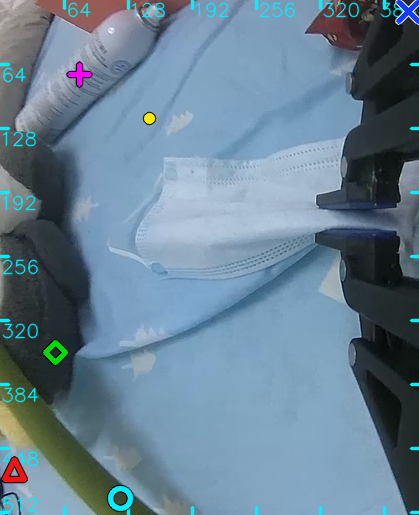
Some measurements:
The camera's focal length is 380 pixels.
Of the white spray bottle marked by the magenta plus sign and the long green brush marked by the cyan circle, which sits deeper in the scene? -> The white spray bottle is farther.
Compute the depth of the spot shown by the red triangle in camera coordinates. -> Looks like 38.2 cm.
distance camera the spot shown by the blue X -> I'd estimate 5.6 cm.
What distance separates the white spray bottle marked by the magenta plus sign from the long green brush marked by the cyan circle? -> Just about 37.2 cm.
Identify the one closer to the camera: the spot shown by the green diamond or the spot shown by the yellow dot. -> I'd say the spot shown by the green diamond.
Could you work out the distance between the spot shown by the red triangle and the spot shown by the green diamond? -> Around 26.1 cm, point to point.
